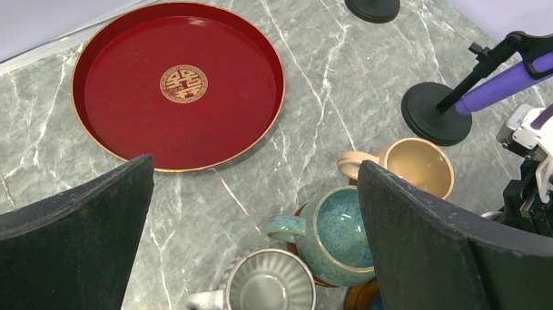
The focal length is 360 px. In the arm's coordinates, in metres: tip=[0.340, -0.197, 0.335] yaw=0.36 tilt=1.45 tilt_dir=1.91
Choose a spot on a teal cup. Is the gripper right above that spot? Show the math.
Teal cup: pixel (328, 232)
Spot straight below the gripper: (231, 268)
Gap right in the picture ≈ 0.118 m
Gap up in the picture ≈ 0.058 m
Picture right, in the arm's axes = (cos(yaw), sin(yaw)) = (cos(0.36), sin(0.36)) = (0.936, 0.352)
Picture up, in the arm's axes = (-sin(yaw), cos(yaw)) = (-0.352, 0.936)
Move = gap right * picture right + gap up * picture up = 0.118 * (0.936, 0.352) + 0.058 * (-0.352, 0.936) = (0.090, 0.096) m
Goal = tip + move = (0.340, -0.197) + (0.090, 0.096) = (0.430, -0.101) m
Length of the move = sqrt(0.090^2 + 0.096^2) = 0.132 m
Lined up (within 0.02 m)? 0.132 >= 0.02, so no
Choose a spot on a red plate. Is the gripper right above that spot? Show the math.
Red plate: pixel (178, 82)
Spot straight below the gripper: (231, 268)
Gap right in the picture ≈ -0.096 m
Gap up in the picture ≈ 0.272 m
Picture right, in the arm's axes = (cos(yaw), sin(yaw)) = (cos(0.36), sin(0.36)) = (0.936, 0.352)
Picture up, in the arm's axes = (-sin(yaw), cos(yaw)) = (-0.352, 0.936)
Move = gap right * picture right + gap up * picture up = -0.096 * (0.936, 0.352) + 0.272 * (-0.352, 0.936) = (-0.186, 0.221) m
Goal = tip + move = (0.340, -0.197) + (-0.186, 0.221) = (0.154, 0.024) m
Length of the move = sqrt((-0.186)^2 + 0.221^2) = 0.289 m
Lined up (within 0.02 m)? 0.289 >= 0.02, so no
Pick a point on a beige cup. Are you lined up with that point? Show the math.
Beige cup: pixel (412, 158)
Spot straight below the gripper: (231, 268)
Gap right in the picture ≈ 0.227 m
Gap up in the picture ≈ 0.147 m
Picture right, in the arm's axes = (cos(yaw), sin(yaw)) = (cos(0.36), sin(0.36)) = (0.936, 0.352)
Picture up, in the arm's axes = (-sin(yaw), cos(yaw)) = (-0.352, 0.936)
Move = gap right * picture right + gap up * picture up = 0.227 * (0.936, 0.352) + 0.147 * (-0.352, 0.936) = (0.161, 0.217) m
Goal = tip + move = (0.340, -0.197) + (0.161, 0.217) = (0.501, 0.020) m
Length of the move = sqrt(0.161^2 + 0.217^2) = 0.270 m
Lined up (within 0.02 m)? 0.270 >= 0.02, so no
